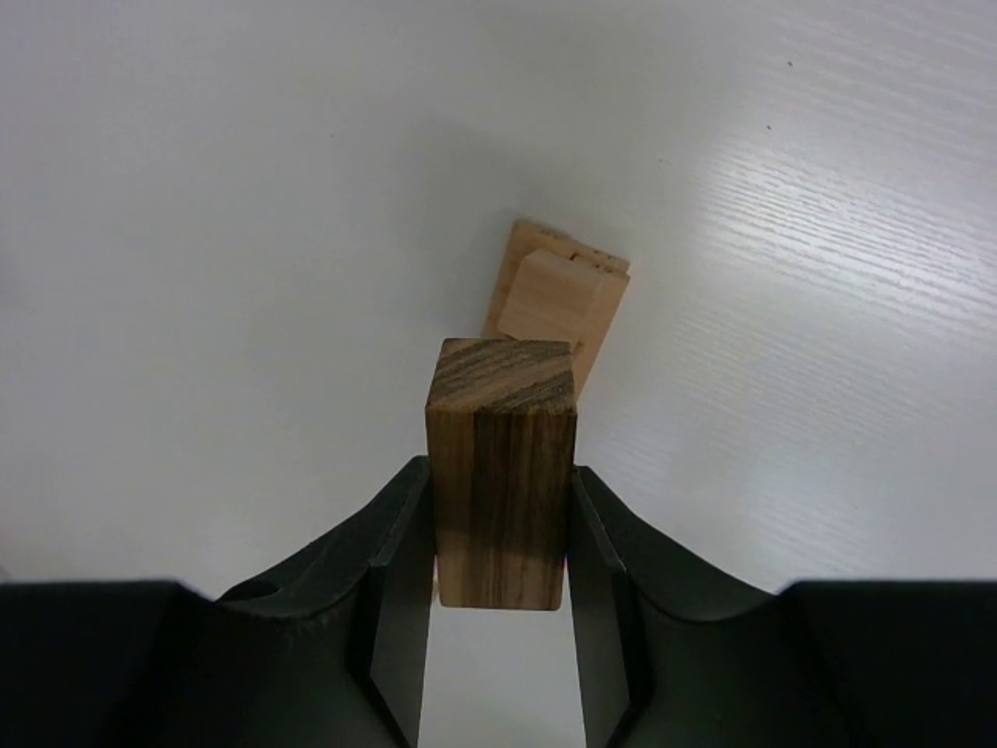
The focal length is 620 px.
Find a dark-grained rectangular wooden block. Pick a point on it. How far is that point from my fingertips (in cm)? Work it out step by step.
Where the fingertips would meet: pixel (498, 470), depth ≈ 14.9 cm
Dark-grained rectangular wooden block: pixel (500, 405), depth ≈ 11.8 cm
Forward = object depth − fingertip depth = 11.8 − 14.9 = -3.1 cm
Right of the fingertips ≈ 0.1 cm
Down from the fingertips ≈ -1.7 cm
Straight-line distance = √(forward² + right² + down²) = √((-3.1)² + 0.1² + (-1.7)²) = 3.5 cm
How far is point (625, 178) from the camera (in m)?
0.258
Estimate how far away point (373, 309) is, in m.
0.308
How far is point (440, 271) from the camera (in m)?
0.293
